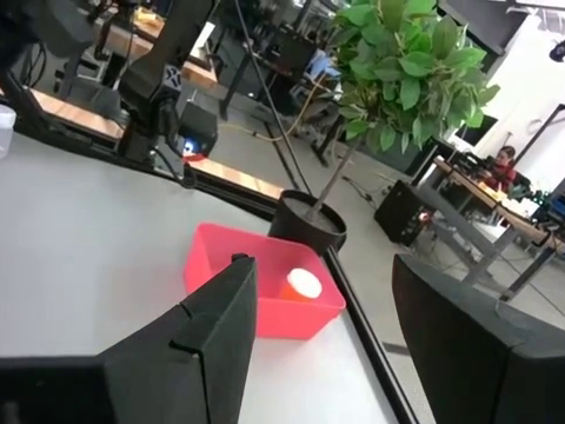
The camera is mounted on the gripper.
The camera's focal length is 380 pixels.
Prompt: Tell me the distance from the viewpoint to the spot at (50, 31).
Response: It's 382 millimetres away.

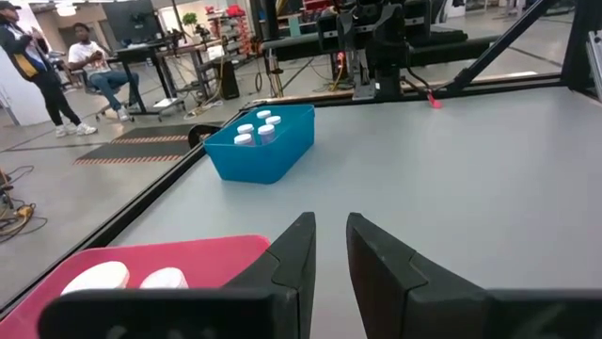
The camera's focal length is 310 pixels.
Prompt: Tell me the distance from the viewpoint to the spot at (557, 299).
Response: It's 35 millimetres away.

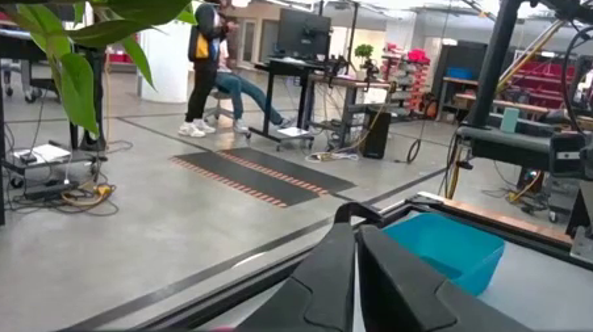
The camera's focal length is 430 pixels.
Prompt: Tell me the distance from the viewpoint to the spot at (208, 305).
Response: It's 452 millimetres away.

